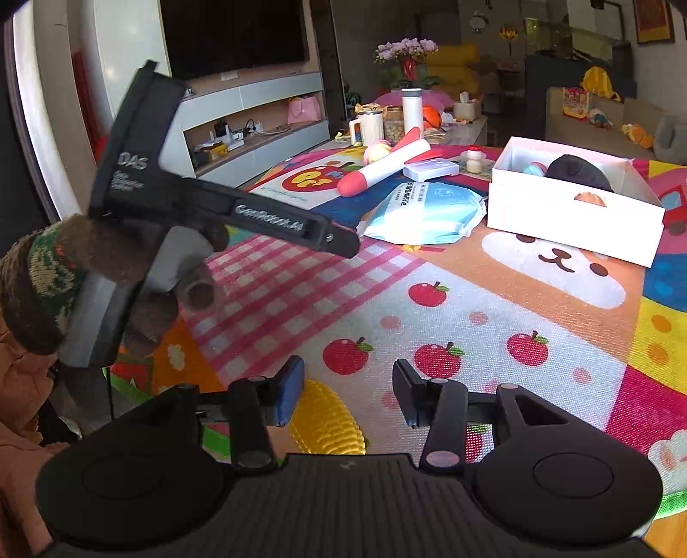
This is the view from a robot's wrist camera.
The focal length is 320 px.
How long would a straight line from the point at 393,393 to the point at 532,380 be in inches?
3.5in

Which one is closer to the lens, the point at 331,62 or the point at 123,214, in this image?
the point at 123,214

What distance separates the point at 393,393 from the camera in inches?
7.2in

